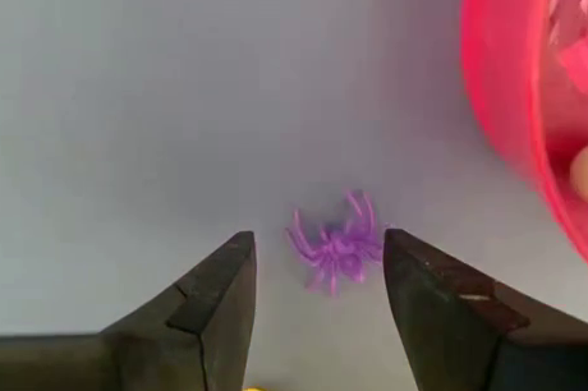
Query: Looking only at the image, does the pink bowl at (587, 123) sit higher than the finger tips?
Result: yes
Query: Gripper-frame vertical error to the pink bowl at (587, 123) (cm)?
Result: up: 3
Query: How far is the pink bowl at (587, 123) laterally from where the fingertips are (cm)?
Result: right: 7
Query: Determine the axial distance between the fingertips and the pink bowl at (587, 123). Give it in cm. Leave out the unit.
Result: 1
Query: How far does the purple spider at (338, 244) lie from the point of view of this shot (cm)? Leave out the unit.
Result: 12
